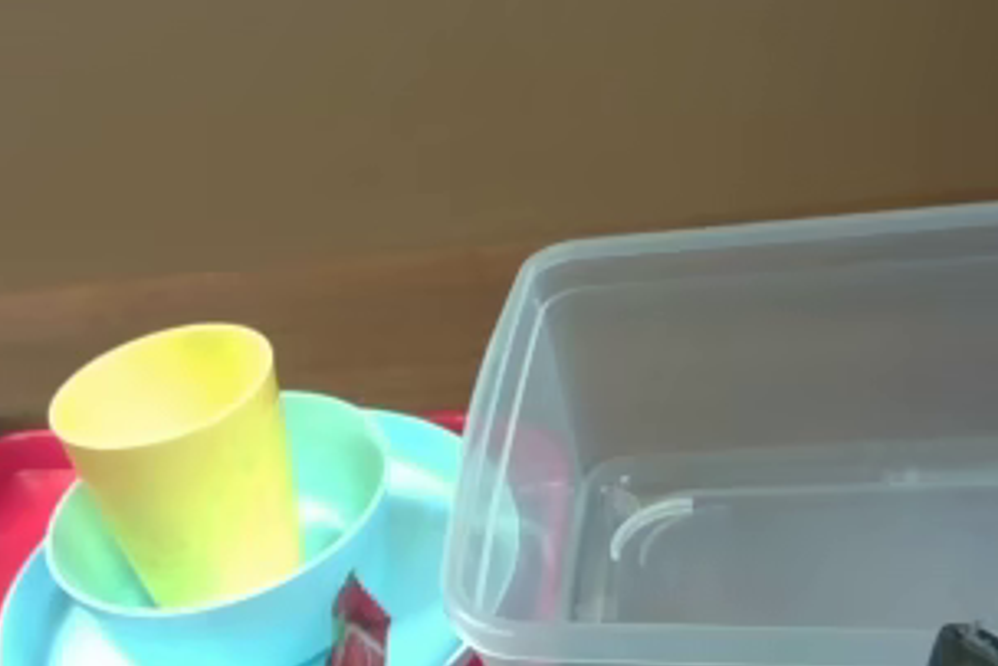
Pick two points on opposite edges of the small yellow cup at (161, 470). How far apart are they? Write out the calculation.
Physical span ~ 6.2 cm
Endpoints: (89, 485), (286, 446)
Apparent span = sqrt((286 - 89)**2 + (485 - 446)**2) = 201 px
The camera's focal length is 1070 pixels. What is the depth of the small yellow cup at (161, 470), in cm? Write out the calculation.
Distance from the camera = focal length * physical span / apparent span = 1070 * 6.2 / 201 = 33.0 cm
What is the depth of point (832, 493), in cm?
37.4
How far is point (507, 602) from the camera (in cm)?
24.5
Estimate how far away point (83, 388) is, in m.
0.357
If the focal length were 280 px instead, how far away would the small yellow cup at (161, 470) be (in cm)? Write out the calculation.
Distance from the camera = focal length * physical span / apparent span = 280 * 6.2 / 201 = 8.6 cm
